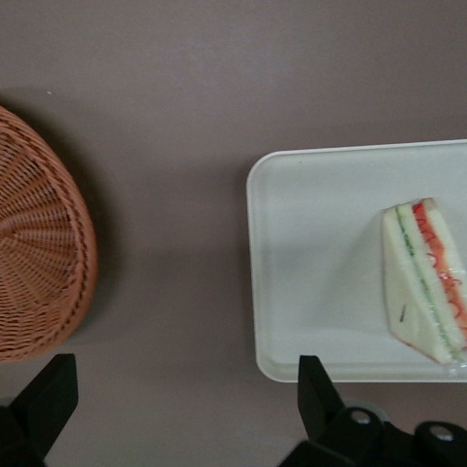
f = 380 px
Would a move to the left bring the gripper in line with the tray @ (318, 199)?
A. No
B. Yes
A
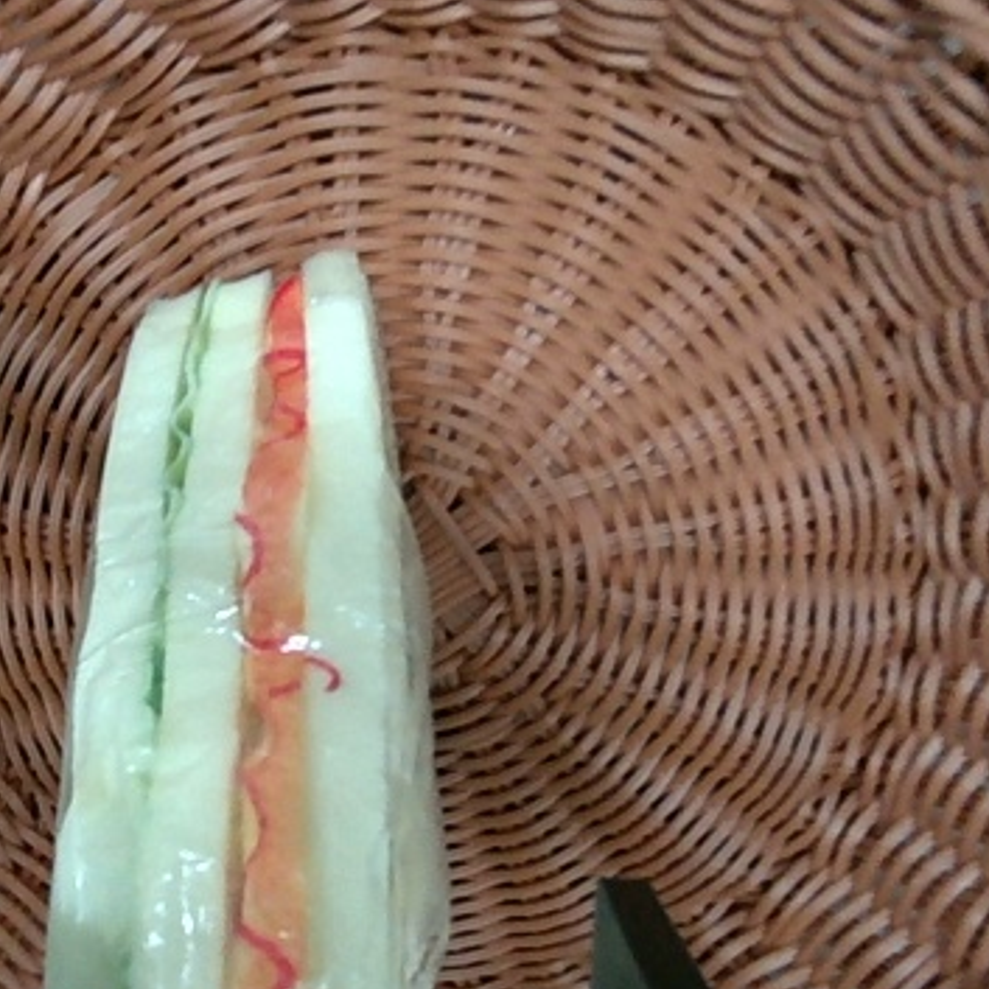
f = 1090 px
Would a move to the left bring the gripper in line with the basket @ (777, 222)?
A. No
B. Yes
A
